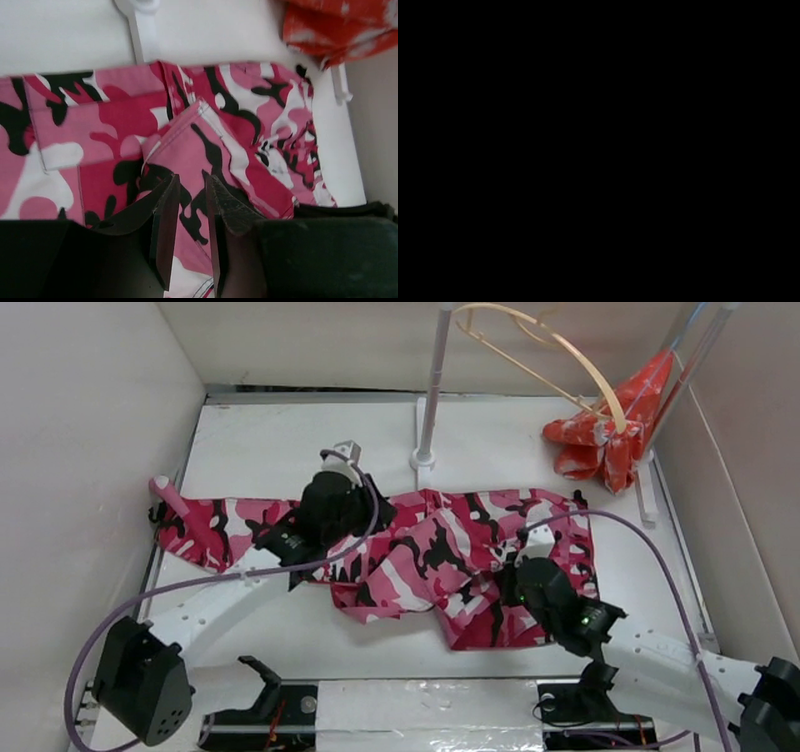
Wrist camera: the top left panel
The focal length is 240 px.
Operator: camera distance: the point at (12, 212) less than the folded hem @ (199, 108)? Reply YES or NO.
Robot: YES
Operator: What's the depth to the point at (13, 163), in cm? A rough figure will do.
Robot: 24 centimetres
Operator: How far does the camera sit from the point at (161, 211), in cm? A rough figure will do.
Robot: 9 centimetres
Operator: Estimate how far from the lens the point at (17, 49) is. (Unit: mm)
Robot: 258 millimetres
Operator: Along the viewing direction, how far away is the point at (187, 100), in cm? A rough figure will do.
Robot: 33 centimetres
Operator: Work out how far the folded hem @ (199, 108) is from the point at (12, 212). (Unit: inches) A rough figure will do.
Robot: 9 inches
